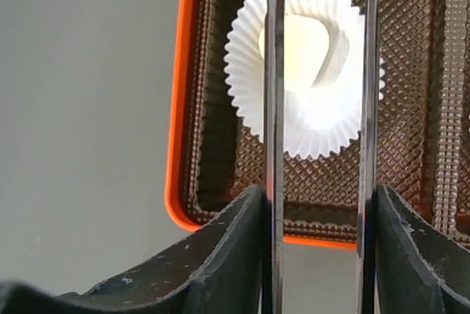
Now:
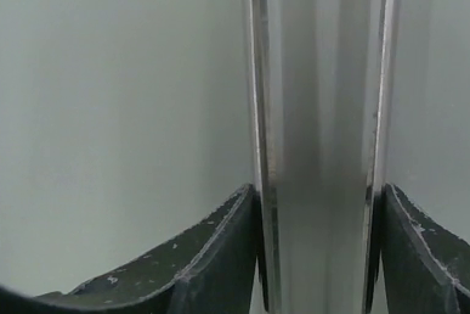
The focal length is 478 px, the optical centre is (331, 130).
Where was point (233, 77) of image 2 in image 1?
out of view
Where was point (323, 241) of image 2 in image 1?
out of view
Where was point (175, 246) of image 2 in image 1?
on the gripper
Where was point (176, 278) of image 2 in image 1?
on the gripper
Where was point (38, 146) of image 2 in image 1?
out of view
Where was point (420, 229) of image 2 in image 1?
on the gripper
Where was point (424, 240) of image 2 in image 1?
on the gripper
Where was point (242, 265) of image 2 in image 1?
on the gripper
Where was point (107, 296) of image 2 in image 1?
on the gripper
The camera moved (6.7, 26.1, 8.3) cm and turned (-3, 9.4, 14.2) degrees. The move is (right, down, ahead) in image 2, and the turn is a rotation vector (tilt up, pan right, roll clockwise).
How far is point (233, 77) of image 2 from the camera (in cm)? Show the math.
Same point in image 1: out of view, so can't triangulate
Estimated depth: about 15.1 cm
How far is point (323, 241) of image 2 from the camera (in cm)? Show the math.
Same point in image 1: out of view, so can't triangulate
Estimated depth: about 15.3 cm
